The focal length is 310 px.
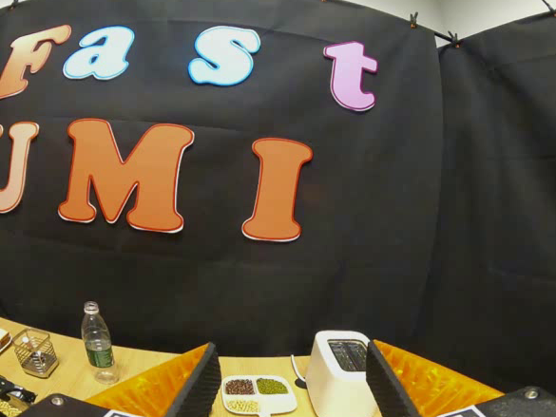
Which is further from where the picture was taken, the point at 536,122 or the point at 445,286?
the point at 445,286

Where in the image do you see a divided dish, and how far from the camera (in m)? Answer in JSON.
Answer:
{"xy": [256, 391], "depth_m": 0.521}

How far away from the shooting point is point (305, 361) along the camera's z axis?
0.69 m

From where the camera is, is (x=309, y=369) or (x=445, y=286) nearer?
(x=309, y=369)

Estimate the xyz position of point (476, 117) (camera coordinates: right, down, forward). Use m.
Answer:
(0.571, -0.305, 0.707)

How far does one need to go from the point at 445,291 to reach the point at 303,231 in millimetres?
453

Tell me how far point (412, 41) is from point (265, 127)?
0.64 meters

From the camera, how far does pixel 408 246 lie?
78.8 cm

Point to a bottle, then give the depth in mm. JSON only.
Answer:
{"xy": [95, 340], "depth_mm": 477}

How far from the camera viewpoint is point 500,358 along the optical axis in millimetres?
522

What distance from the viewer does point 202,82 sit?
662 mm

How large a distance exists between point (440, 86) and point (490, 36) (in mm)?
287

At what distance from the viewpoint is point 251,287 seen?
0.70 metres

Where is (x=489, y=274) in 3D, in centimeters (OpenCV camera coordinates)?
(54.0, 19.1, 62.3)

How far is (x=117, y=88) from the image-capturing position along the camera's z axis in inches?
24.33

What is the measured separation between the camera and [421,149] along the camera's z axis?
79.0 cm

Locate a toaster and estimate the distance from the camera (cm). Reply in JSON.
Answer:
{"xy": [340, 373], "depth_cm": 40.8}

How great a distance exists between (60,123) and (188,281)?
55.8 cm

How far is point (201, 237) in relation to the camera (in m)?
0.68
